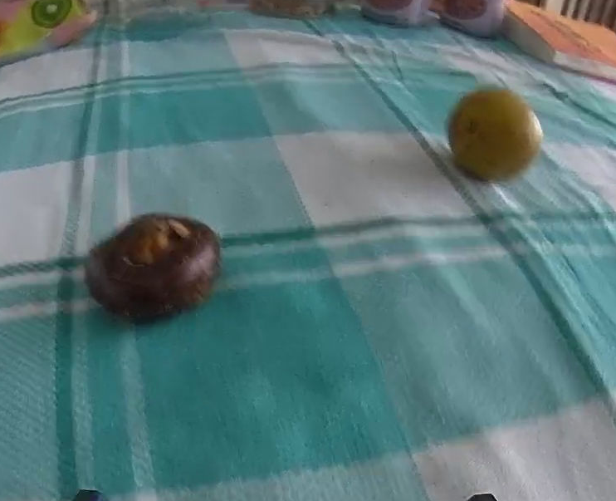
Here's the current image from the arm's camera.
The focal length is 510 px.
**Question:** What depth does the camera see the teal checked tablecloth at pixel (289,392) at?
(1) 15 centimetres (2) 4 centimetres (3) 8 centimetres (4) 2 centimetres
**Answer:** (1) 15 centimetres

**Question:** What's the depth of the yellow-green round fruit at pixel (493,133) in this frame?
(1) 12 centimetres (2) 23 centimetres
**Answer:** (2) 23 centimetres

**Question:** Please estimate how far the dark brown round fruit at pixel (154,266) lies from the yellow-green round fruit at pixel (493,133).
(1) 49 centimetres (2) 17 centimetres (3) 24 centimetres (4) 34 centimetres
**Answer:** (2) 17 centimetres

**Question:** How far off is the dark brown round fruit at pixel (154,266) from whoever took this picture?
(1) 6 centimetres (2) 16 centimetres (3) 8 centimetres (4) 11 centimetres
**Answer:** (2) 16 centimetres

**Question:** Which is the more distant of the fruit-print packet at pixel (19,18) and the surface at (413,376)?
(1) the fruit-print packet at pixel (19,18) (2) the surface at (413,376)
**Answer:** (1) the fruit-print packet at pixel (19,18)

**Question:** quick q: the surface at (371,481) farther from cam than the surface at (251,128)?
(1) No (2) Yes
**Answer:** (1) No

**Question:** How much distance separates the camera from the surface at (496,468)?
(1) 2 centimetres (2) 4 centimetres (3) 7 centimetres (4) 14 centimetres
**Answer:** (4) 14 centimetres

